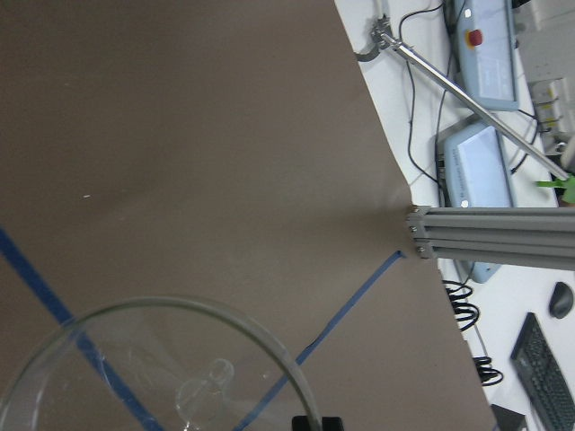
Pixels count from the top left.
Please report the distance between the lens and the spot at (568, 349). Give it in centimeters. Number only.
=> 114.9
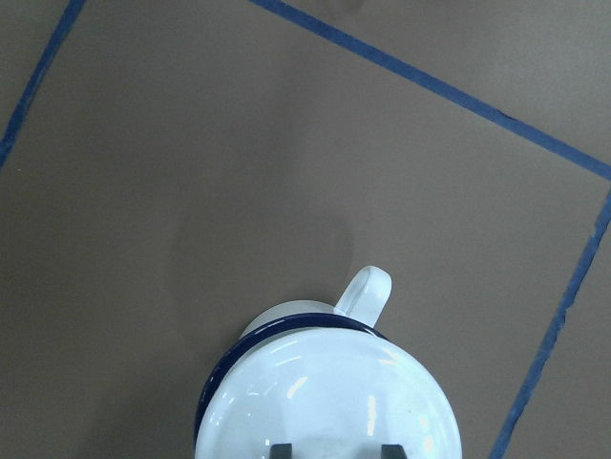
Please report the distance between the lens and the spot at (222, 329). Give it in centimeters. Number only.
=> 30.2
